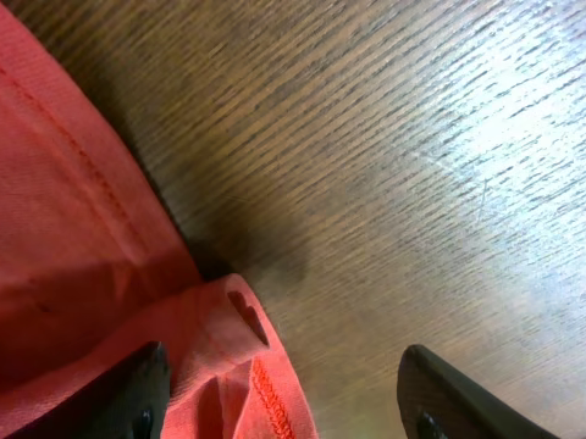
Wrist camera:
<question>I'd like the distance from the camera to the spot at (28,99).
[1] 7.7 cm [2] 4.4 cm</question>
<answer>1</answer>
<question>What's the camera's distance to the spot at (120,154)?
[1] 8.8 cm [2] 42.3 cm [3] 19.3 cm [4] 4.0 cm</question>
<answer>1</answer>
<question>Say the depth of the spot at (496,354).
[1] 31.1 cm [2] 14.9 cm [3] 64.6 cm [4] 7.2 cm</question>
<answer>2</answer>
